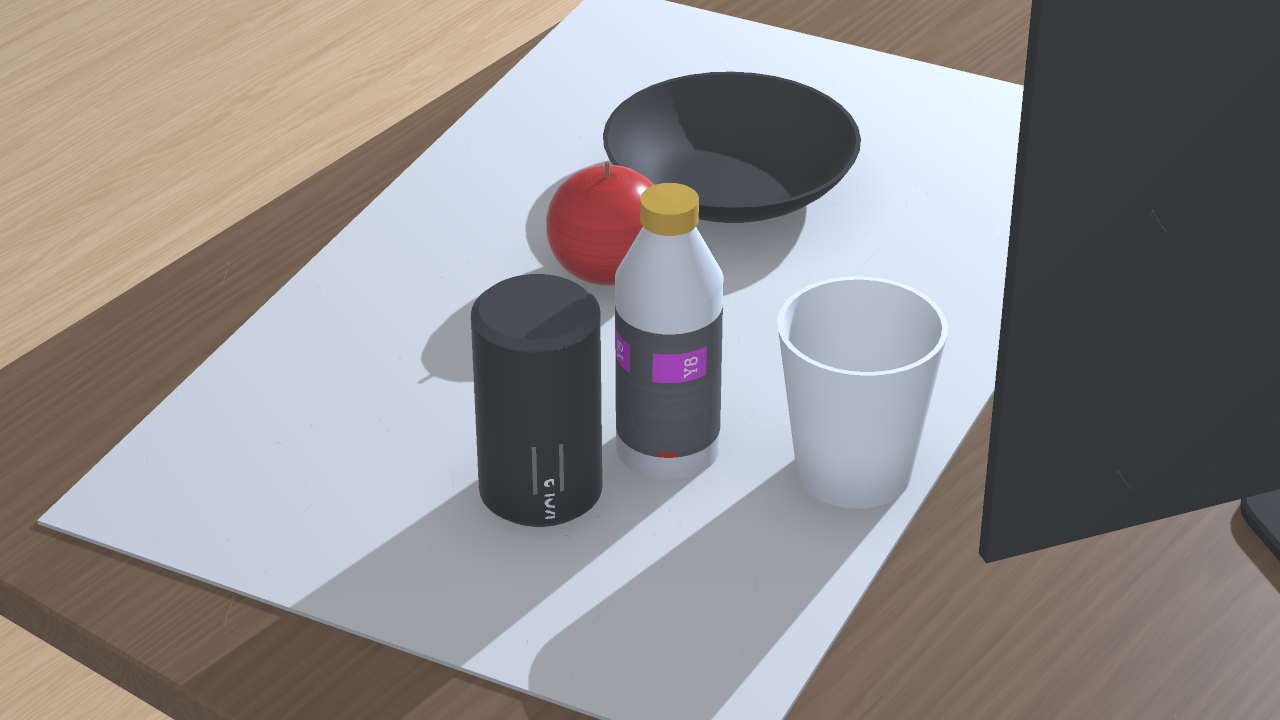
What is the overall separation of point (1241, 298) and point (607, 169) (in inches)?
17.78

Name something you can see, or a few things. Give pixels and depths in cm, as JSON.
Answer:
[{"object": "cup", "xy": [854, 410], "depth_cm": 138.0}, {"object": "bottle", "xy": [668, 341], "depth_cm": 139.6}]

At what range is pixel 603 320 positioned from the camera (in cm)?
156.9

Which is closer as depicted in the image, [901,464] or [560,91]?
[901,464]

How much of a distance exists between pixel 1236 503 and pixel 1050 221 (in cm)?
33.7

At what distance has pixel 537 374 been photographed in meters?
1.354

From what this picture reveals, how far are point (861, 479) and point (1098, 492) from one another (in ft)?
0.573

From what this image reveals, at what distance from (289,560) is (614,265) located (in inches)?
11.18

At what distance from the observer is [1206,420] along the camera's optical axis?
1.270 meters

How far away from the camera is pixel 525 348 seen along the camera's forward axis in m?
1.346

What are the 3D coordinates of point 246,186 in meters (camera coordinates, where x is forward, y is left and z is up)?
(2.946, 0.431, 0.190)

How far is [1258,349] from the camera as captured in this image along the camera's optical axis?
4.119 ft

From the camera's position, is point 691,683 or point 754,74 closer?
point 691,683

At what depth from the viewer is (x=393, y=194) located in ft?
5.507

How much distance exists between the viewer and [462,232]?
64.73 inches

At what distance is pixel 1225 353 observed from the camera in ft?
4.098

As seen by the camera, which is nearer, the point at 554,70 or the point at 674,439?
the point at 674,439

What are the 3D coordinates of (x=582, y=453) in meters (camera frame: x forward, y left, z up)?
(1.396, 0.030, -0.049)
